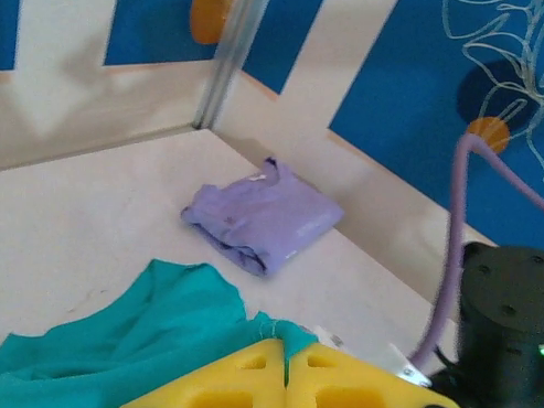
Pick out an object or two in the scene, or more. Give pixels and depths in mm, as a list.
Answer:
- folded pale lavender shirt (264, 222): 604 mm
- teal shirt (93, 362): 399 mm

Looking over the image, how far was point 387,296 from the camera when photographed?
0.676m

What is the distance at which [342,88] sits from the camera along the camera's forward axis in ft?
2.433

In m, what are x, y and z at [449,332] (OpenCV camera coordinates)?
(0.275, 0.199, 0.663)

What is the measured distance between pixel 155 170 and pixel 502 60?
0.542 metres

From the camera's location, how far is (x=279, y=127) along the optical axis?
828 mm

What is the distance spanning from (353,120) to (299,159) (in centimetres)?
13.2

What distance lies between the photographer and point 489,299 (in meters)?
0.203

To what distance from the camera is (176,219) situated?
2.027 feet

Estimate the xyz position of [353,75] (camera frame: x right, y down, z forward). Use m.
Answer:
(0.138, -0.216, 0.725)

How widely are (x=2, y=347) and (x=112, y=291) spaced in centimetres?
12.2

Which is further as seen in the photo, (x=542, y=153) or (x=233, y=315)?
(x=542, y=153)

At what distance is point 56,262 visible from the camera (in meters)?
0.483

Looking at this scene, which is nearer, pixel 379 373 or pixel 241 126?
pixel 379 373

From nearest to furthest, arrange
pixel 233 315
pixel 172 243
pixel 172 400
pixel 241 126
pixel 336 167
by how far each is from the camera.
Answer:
pixel 172 400, pixel 233 315, pixel 172 243, pixel 336 167, pixel 241 126

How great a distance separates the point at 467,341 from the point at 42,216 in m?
0.488

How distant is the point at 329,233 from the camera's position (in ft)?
2.449

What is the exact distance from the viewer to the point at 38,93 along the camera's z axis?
0.556 m
